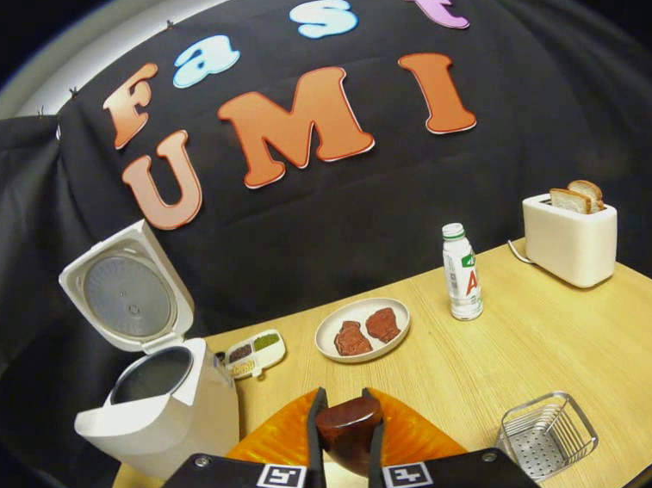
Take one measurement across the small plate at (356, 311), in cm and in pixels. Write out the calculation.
Real span ≈ 19.2 cm
Edge pixels: (316, 344), (409, 317)
Span in pixels = √((409 - 316)² + (344 - 317)²) = 97 px
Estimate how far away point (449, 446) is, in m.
0.078
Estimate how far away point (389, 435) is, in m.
0.092
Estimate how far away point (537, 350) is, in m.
0.307
